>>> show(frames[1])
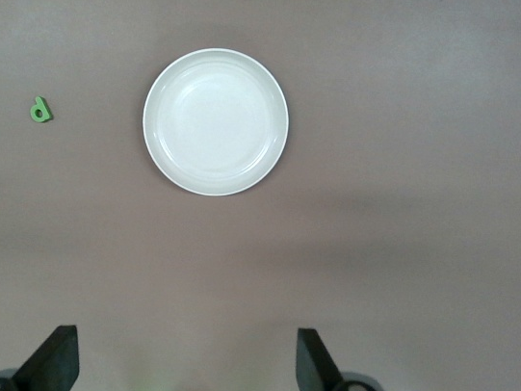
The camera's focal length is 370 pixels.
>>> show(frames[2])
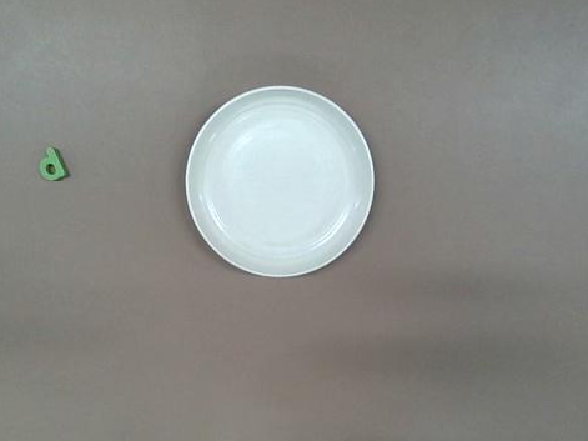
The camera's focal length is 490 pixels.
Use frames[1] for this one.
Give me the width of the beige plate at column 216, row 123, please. 20 cm wide.
